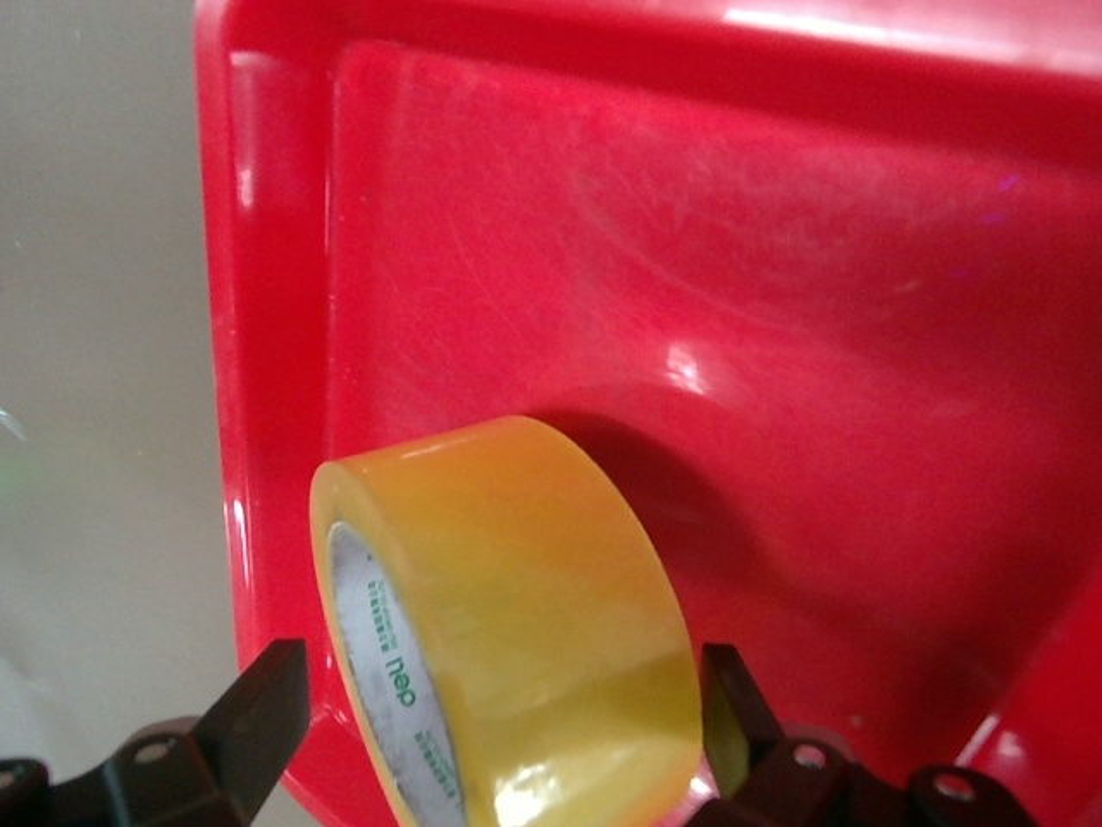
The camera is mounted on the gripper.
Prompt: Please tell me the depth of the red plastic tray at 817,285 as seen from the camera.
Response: The depth of the red plastic tray at 817,285 is 14.1cm.

